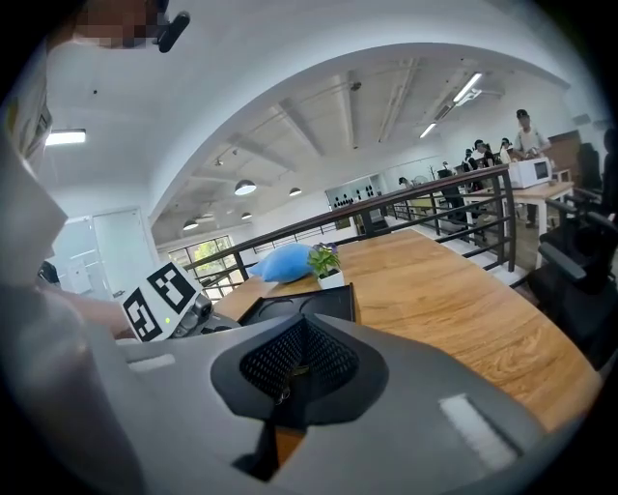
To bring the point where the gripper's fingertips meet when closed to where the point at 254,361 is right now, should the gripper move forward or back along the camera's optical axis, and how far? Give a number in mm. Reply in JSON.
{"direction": "back", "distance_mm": 48}

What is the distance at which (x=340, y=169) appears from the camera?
5.319 m

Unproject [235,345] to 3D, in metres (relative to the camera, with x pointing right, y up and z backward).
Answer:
(-0.037, -0.052, -0.061)

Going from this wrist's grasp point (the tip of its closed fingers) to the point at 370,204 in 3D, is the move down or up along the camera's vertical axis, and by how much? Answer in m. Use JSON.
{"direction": "up", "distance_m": 0.314}

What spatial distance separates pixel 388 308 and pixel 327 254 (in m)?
0.205

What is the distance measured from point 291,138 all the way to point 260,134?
39.97 inches

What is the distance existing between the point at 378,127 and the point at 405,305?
5.723 m

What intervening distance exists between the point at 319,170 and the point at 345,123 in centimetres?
214.4

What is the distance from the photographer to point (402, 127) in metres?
3.674

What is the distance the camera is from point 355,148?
4.823m

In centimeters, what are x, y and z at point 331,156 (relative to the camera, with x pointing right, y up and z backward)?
(88.8, 340.6, -516.4)

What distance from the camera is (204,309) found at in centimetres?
15.6

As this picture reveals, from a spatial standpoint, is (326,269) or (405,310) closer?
(405,310)

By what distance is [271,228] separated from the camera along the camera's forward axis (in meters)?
6.058

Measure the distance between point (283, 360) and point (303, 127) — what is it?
4.720 meters

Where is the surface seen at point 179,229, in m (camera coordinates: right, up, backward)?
(-4.830, 0.526, -4.389)

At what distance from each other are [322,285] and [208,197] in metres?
5.817

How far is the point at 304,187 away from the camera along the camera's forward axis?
19.047 feet

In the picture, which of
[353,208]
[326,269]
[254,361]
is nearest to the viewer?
[254,361]

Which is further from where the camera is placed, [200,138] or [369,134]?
[369,134]

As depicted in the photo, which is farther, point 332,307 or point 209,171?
point 209,171

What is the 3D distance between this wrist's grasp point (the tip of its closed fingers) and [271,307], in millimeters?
246

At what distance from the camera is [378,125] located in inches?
145.60

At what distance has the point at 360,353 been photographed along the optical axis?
0.057 m

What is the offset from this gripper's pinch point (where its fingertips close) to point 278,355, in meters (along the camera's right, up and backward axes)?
(-0.011, -0.013, 0.033)

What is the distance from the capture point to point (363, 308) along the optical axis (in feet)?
1.057

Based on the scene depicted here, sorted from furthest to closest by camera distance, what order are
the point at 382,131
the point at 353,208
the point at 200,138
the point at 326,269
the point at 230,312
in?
the point at 382,131, the point at 200,138, the point at 353,208, the point at 230,312, the point at 326,269
